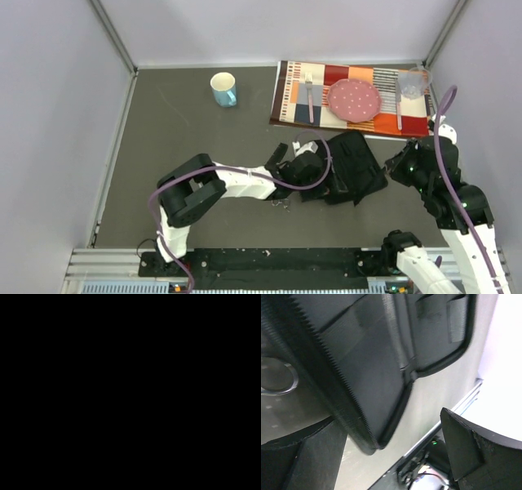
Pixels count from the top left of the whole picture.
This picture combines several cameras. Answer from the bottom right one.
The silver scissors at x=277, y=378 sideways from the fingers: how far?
75 mm left, more or less.
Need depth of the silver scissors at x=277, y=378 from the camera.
About 101 mm.
